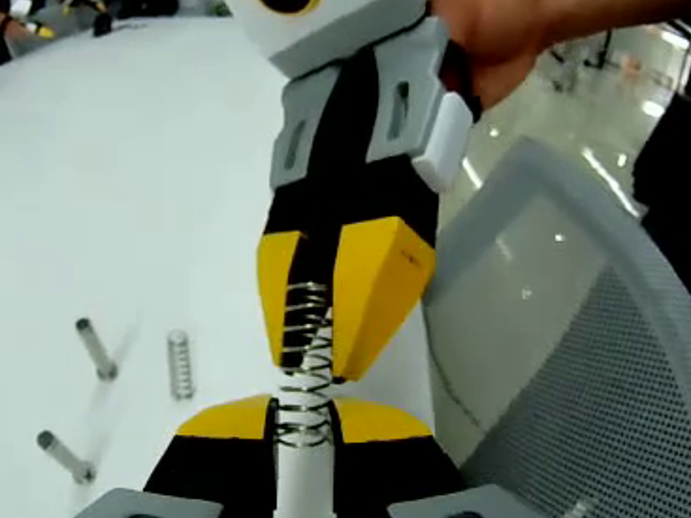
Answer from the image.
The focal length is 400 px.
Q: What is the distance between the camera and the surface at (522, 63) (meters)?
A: 0.192 m
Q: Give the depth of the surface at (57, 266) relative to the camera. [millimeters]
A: 306 mm
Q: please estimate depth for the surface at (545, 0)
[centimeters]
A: 17.1 cm
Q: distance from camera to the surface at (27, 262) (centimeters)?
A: 29.9 cm
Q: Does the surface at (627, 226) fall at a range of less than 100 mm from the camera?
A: No
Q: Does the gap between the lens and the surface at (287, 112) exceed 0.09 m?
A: Yes
